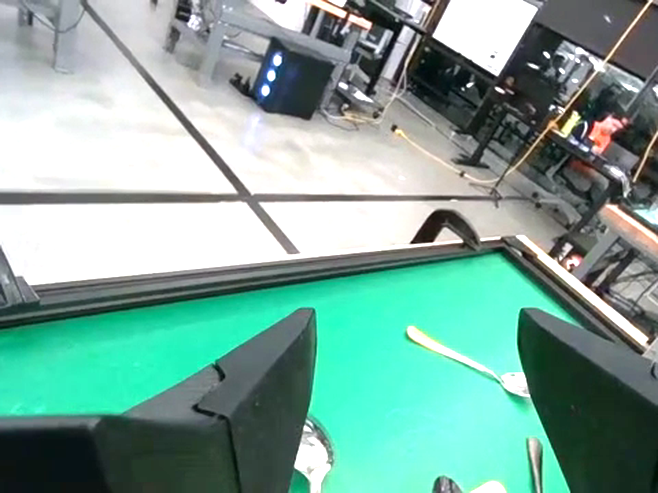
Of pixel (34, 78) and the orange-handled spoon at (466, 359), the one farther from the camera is pixel (34, 78).
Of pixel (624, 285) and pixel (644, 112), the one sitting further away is pixel (644, 112).
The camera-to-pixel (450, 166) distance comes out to 14 ft.
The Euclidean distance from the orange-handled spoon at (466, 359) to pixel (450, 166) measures 13 ft.
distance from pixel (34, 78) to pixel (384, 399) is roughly 8 ft
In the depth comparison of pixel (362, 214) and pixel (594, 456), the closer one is pixel (594, 456).
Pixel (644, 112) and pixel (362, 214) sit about 11 ft from each other.
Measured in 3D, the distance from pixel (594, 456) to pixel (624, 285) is 11 ft.
